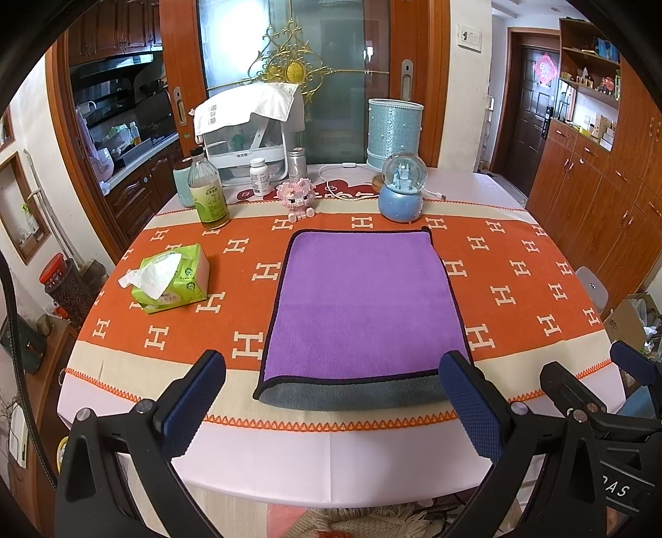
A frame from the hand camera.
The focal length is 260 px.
Locate the green-labelled bottle and estimate the distance from the camera (centimetres). If something is missing from the image, reply 'n/a'. (207, 194), 49.1 cm
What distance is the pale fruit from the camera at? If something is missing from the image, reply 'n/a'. n/a
Is a blue cylinder in the frame? Yep.
Locate a blue snow globe with one point. If something is missing from the image, reply 'n/a'. (401, 186)
Compare the depth of the spot at pixel (325, 490) and the spot at pixel (211, 382); which is closer to the camera? The spot at pixel (211, 382).
